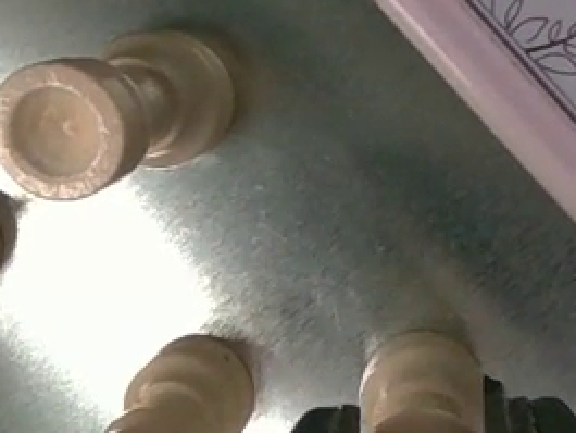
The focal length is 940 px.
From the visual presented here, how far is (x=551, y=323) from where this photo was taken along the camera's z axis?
0.12 m

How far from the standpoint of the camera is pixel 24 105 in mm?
91

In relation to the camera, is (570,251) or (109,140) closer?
(109,140)

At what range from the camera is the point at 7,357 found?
0.14 meters

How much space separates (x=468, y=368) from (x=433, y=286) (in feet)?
0.04

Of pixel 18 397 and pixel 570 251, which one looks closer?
pixel 570 251

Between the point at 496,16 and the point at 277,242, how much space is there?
0.133ft

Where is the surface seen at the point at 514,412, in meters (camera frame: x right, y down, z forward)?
(0.021, 0.018, 0.088)

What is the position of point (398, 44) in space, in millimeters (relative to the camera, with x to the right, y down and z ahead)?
(14, -21, 114)

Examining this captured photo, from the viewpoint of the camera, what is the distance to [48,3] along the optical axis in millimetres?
123

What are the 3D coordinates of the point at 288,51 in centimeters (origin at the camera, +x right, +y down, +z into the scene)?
(0.0, -2.1, 11.7)

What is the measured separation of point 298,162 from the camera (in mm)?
120

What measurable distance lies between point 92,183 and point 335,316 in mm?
43

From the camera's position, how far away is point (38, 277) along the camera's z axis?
0.432ft

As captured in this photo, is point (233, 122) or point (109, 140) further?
point (233, 122)

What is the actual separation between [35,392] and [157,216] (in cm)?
3.1

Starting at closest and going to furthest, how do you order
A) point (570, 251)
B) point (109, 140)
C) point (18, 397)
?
1. point (109, 140)
2. point (570, 251)
3. point (18, 397)

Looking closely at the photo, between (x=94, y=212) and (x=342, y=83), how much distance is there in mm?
37

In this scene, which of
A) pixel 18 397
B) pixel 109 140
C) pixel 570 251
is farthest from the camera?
pixel 18 397

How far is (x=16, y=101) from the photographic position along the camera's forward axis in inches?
3.57

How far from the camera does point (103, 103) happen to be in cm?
8.9

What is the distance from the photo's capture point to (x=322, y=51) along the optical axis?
0.12 m

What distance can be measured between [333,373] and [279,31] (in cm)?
4.5
